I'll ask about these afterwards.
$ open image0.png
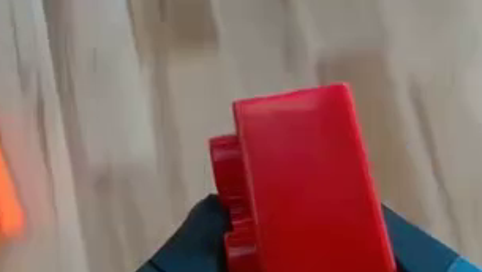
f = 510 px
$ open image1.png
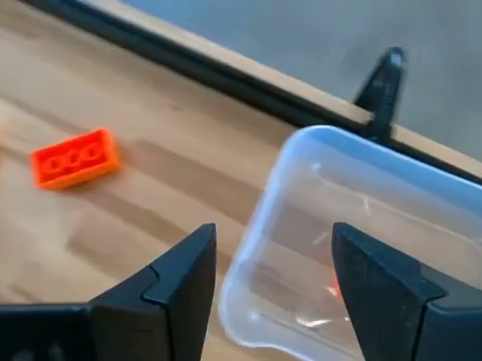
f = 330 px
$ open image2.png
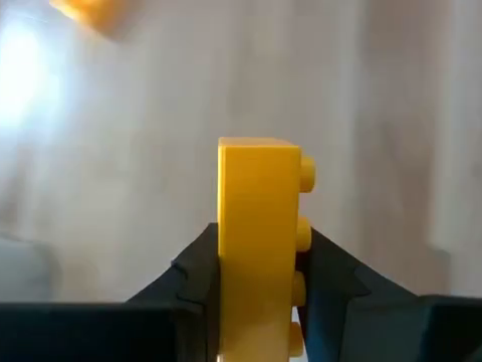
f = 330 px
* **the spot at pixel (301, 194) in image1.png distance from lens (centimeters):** 27.5
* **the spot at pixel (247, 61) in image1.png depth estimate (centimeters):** 30.3
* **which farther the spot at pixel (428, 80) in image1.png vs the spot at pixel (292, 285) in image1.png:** spot at pixel (428, 80) in image1.png
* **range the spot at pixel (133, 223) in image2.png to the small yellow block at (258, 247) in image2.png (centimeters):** 15.4
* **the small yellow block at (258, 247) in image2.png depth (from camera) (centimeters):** 8.3
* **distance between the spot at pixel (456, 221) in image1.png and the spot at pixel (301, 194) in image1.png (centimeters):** 13.0
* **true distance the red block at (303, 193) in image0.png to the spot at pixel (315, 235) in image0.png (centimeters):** 0.6
